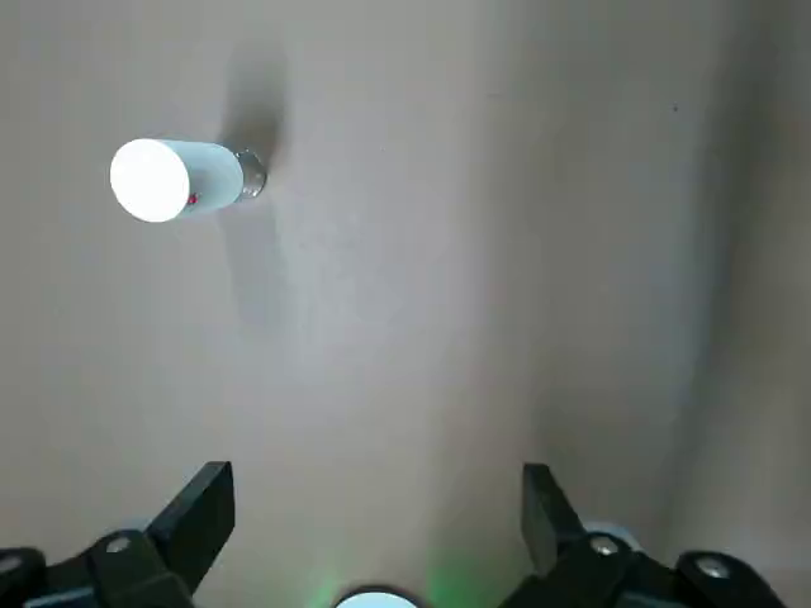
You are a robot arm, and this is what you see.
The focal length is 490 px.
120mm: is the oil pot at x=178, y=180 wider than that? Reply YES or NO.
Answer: NO
